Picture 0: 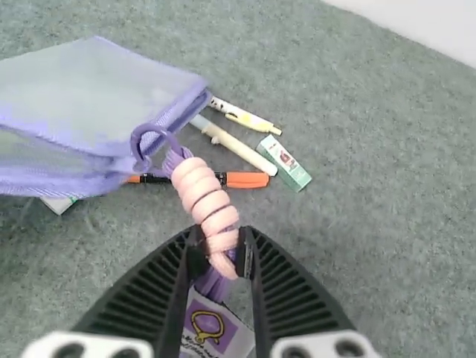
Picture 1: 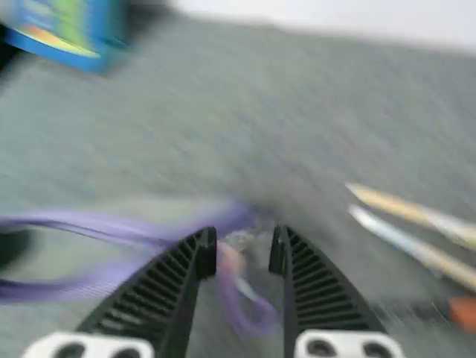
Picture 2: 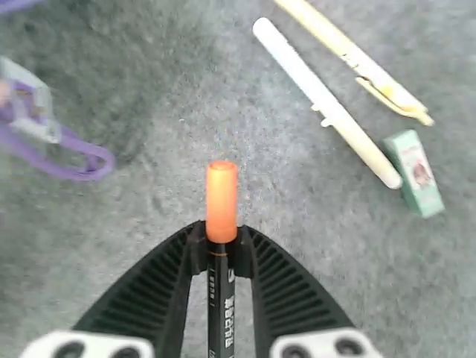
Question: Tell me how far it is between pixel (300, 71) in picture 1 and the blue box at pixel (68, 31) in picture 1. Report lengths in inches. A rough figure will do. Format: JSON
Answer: {"value_in": 15}

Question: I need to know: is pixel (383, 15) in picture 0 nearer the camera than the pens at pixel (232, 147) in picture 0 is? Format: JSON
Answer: {"value": false}

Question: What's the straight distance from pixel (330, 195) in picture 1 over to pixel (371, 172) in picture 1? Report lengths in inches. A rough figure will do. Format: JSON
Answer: {"value_in": 2}

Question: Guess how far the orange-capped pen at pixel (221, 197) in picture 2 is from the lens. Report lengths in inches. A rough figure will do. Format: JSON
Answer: {"value_in": 5}

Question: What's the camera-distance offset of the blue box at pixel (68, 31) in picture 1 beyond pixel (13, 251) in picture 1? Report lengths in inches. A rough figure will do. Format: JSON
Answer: {"value_in": 6}

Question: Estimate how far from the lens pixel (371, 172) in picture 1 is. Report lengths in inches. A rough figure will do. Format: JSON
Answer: {"value_in": 13}

